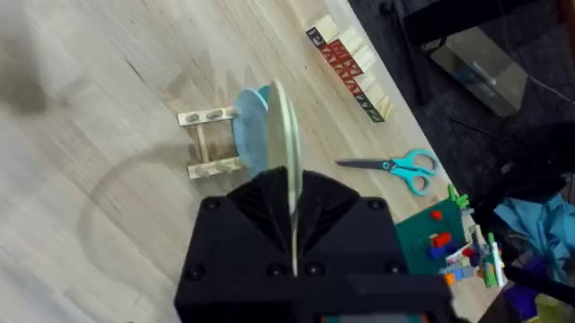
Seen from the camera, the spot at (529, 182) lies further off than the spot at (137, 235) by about 1.473 m.
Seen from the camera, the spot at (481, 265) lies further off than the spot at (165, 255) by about 0.105 m.
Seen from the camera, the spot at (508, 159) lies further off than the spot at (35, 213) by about 1.727 m.
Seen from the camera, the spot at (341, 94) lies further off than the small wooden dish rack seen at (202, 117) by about 0.098 m.
